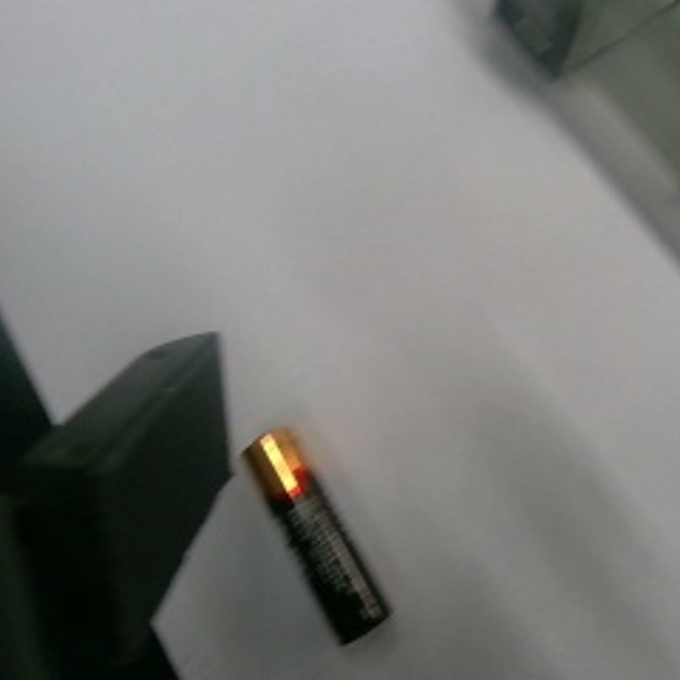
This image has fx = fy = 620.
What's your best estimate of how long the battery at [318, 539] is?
That's around 0.050 metres.
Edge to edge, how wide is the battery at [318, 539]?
It measures about 0.012 metres.
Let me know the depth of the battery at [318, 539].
Depth: 0.139 metres.
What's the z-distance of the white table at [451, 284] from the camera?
Around 0.163 metres.
